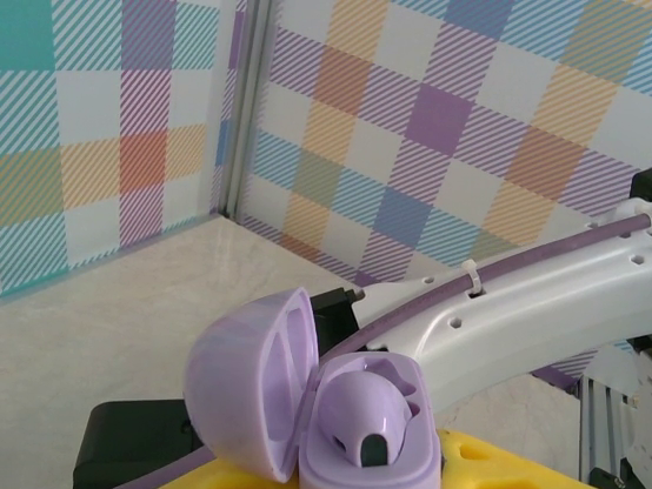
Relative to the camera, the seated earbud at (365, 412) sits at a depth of 0.06 meters.
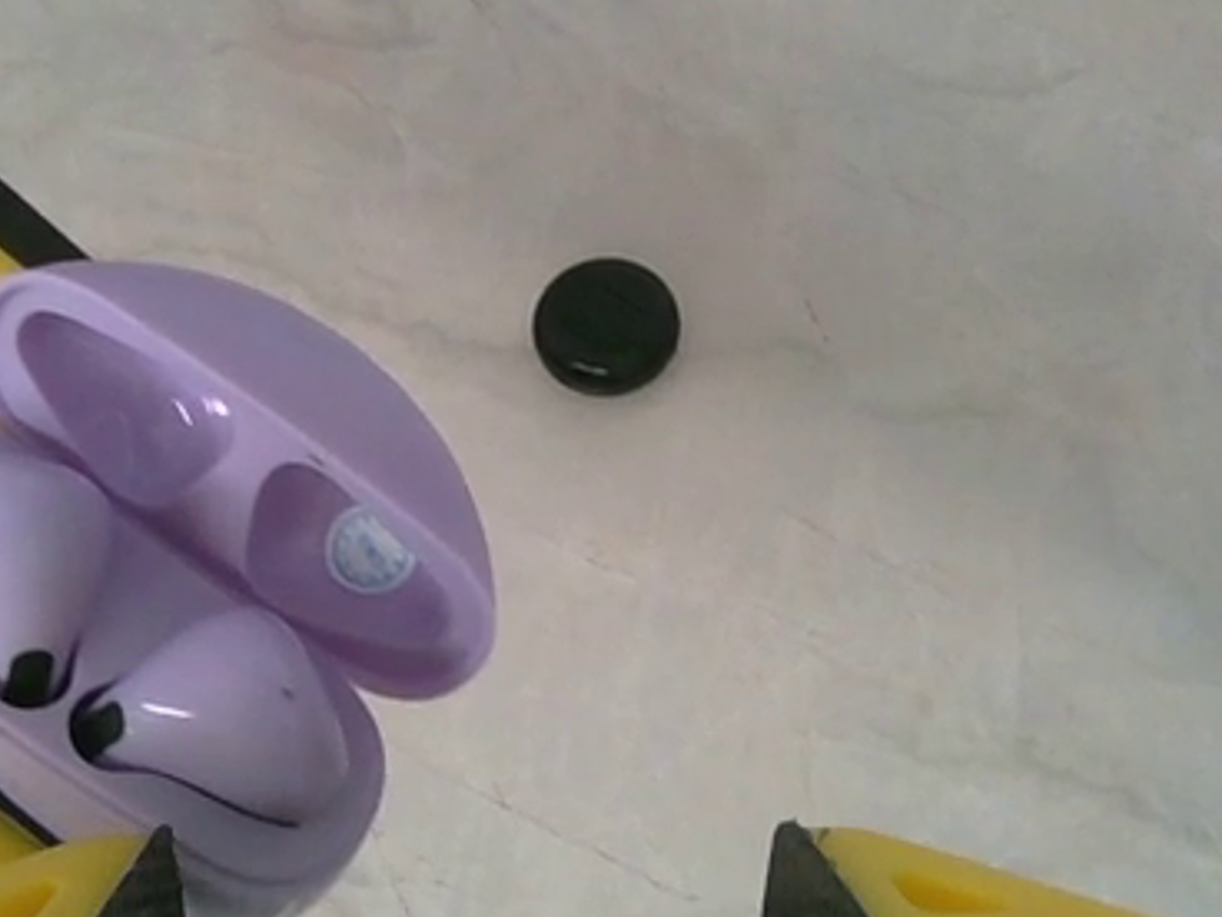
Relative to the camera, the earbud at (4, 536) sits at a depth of 0.09 meters.
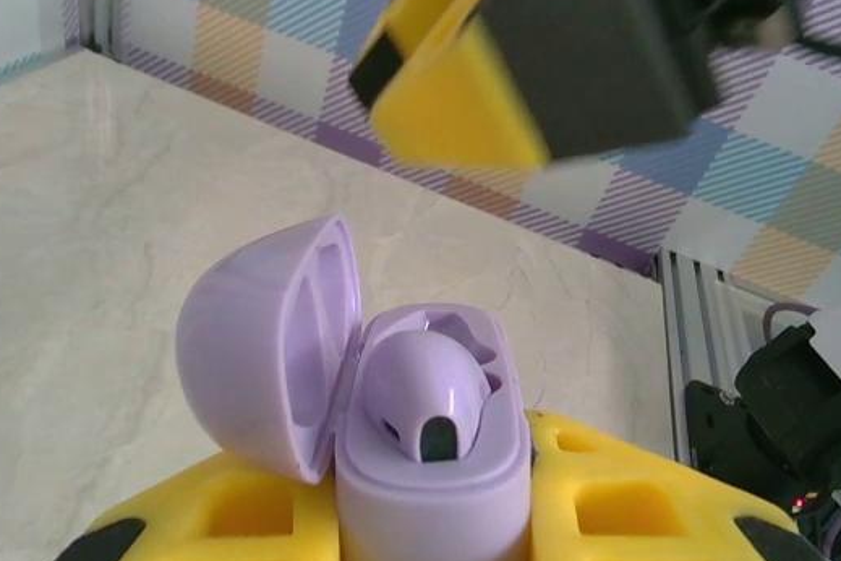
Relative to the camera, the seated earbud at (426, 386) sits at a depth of 0.06 meters.
